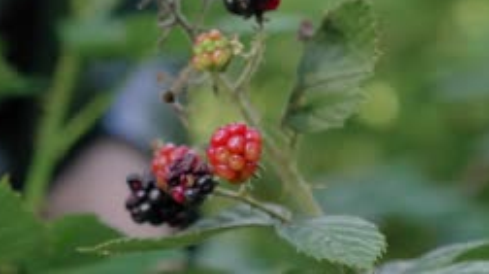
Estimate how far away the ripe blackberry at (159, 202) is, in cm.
47.9
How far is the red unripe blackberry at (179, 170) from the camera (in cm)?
46.1
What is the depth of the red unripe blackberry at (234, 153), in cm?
45.4
